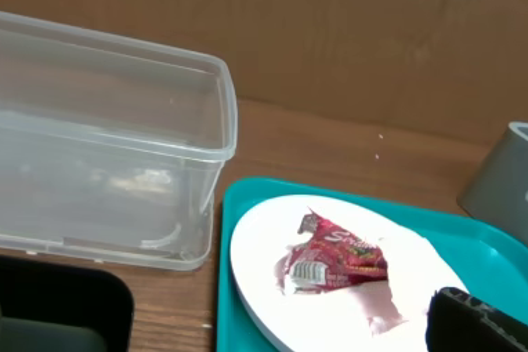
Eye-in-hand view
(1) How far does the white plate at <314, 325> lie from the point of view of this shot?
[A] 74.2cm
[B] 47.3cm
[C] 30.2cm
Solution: C
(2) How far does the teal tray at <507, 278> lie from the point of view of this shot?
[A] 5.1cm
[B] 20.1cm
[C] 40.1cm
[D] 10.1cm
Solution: C
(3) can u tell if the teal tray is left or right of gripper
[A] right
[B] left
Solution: A
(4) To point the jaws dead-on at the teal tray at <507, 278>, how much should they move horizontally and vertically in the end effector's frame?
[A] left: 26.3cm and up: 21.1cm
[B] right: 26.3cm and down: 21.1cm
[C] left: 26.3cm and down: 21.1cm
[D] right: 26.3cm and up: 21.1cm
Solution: B
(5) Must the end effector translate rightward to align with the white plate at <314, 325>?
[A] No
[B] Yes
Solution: B
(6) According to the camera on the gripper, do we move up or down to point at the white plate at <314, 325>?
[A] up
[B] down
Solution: B
